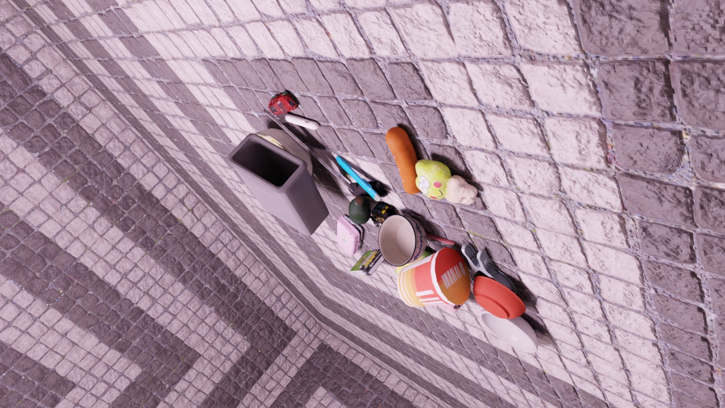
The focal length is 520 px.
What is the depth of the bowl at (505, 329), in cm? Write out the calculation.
Edge pixels: (482, 311), (537, 348)
Actual span: about 15.5 cm
Apparent span = sqrt((537 - 482)^2 + (348 - 311)^2) = 66 px
Distance = focal length * actual span / apparent span = 520 * 15.5 / 66 = 122.1 cm
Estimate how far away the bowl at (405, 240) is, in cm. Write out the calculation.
Edge pixels: (399, 214), (399, 266)
Actual span: about 11.6 cm
Apparent span = 266 - 214 = 52 px
Distance = focal length * actual span / apparent span = 520 * 11.6 / 52 = 116.0 cm
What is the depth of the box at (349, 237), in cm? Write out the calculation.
Edge pixels: (348, 216), (348, 254)
Actual span: about 11.4 cm
Apparent span = 254 - 216 = 38 px
Distance = focal length * actual span / apparent span = 520 * 11.4 / 38 = 156.0 cm
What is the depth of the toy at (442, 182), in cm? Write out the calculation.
Edge pixels: (415, 179), (477, 191)
Actual span: about 11.0 cm
Apparent span = sqrt((477 - 415)^2 + (191 - 179)^2) = 63 px
Distance = focal length * actual span / apparent span = 520 * 11.0 / 63 = 90.8 cm
